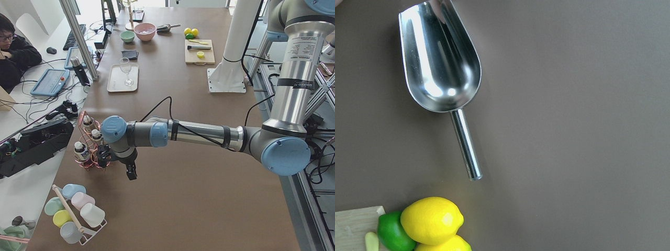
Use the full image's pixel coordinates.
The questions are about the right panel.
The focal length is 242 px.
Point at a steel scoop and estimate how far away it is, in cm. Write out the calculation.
Pixel: (442, 63)
Edges: (411, 96), (479, 85)
Apparent span = sqrt((479 - 411)^2 + (96 - 85)^2) = 69 px
Actual span: about 8.7 cm
Distance from the camera = focal length * actual span / apparent span = 242 * 8.7 / 69 = 30.5 cm
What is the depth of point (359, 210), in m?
0.396
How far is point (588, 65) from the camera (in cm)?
32.8
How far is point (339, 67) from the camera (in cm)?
34.7
